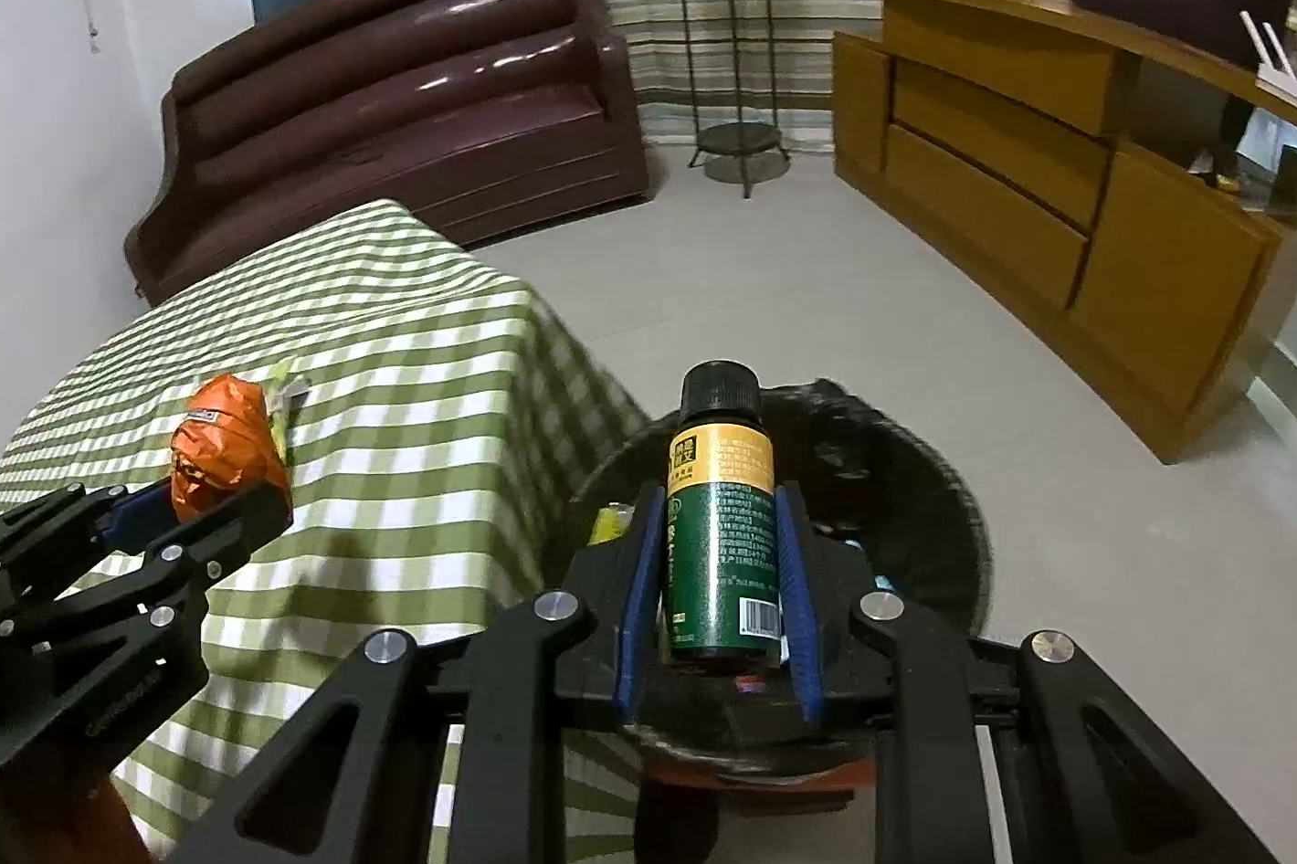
Edge to edge, the small green bottle spans 0.02 m.
Weighing the small green bottle against the black trash bin for camera distance, the nearer is the small green bottle.
